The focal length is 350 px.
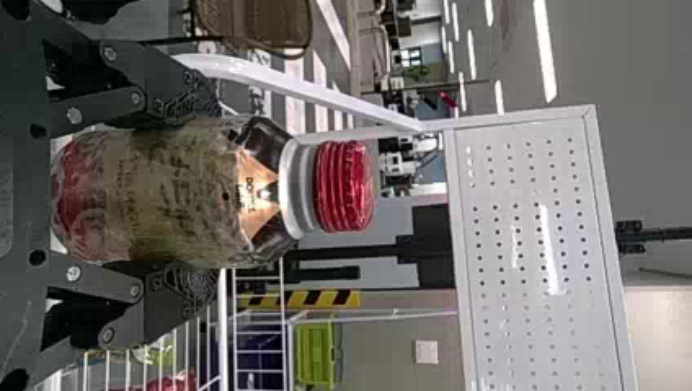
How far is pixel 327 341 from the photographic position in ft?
5.84

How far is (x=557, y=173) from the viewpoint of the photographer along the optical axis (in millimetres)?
449

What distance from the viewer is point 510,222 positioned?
1.488ft

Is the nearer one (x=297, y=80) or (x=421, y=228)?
(x=297, y=80)

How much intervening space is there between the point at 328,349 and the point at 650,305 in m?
1.64

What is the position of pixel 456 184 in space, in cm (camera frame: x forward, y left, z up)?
(47.2, -14.7, 1.2)

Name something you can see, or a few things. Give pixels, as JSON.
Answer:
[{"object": "red-capped bottle", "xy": [221, 191]}]

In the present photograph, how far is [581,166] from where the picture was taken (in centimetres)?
44.5

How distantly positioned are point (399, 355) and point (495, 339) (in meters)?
1.74

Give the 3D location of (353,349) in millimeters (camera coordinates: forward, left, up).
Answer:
(2096, -42, -927)

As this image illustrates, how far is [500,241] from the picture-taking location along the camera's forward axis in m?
0.45

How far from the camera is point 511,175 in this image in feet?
1.51

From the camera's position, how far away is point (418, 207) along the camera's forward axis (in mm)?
1504

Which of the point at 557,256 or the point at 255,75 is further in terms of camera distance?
the point at 557,256

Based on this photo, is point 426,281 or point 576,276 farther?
point 426,281

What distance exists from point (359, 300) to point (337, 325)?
212 millimetres

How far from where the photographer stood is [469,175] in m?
0.47

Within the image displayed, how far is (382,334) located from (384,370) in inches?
7.86
